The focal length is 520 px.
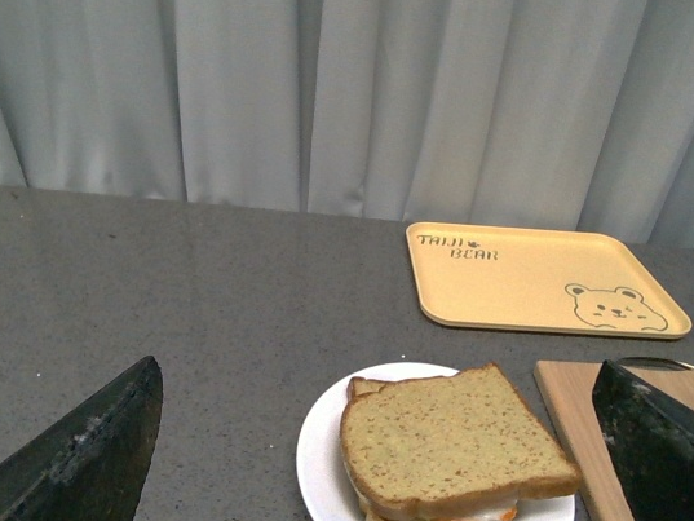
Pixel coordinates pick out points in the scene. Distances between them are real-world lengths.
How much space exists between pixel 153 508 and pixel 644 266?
68.3 cm

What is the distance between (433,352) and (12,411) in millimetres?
387

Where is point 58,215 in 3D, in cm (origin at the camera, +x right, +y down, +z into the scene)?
(-41.3, -6.5, 72.2)

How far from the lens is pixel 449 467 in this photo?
0.326 metres

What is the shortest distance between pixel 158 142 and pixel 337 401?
51.2 cm

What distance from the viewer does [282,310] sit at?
56.8 centimetres

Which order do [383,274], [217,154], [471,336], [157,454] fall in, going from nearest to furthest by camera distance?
1. [157,454]
2. [471,336]
3. [383,274]
4. [217,154]

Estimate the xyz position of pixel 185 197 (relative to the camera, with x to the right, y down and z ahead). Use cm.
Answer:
(-25.1, -9.8, 79.5)

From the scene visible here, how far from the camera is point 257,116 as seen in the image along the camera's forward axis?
711mm

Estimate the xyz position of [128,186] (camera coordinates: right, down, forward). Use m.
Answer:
(-0.335, -0.113, 0.781)

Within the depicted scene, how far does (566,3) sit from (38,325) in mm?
685

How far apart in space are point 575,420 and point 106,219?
0.639 m

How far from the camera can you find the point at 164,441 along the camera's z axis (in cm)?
40.0

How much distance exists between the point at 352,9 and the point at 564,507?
1.844 feet

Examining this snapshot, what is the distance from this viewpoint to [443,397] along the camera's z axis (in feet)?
1.257

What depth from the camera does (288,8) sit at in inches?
25.06

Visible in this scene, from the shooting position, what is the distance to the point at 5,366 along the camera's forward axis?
458 mm

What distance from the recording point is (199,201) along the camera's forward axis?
788 mm

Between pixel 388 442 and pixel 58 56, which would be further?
pixel 58 56

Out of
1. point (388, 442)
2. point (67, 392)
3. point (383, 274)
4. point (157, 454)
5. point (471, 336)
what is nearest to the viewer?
point (388, 442)

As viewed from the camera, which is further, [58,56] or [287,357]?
[58,56]

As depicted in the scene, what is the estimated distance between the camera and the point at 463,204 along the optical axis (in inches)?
29.62
